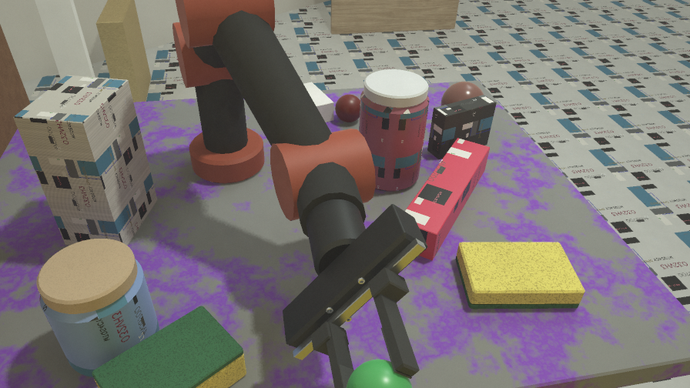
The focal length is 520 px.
Could you estimate how far point (141, 302) is from the camera? Roughly is fine. Tell me briefly.
17 inches or so.

Depth reading at the ball at (348, 108)? Roughly is fine. Tell me briefly.
Around 31 inches.

depth from camera for the jar at (394, 125)
Roughly is fine. Tell me briefly.
Around 24 inches.

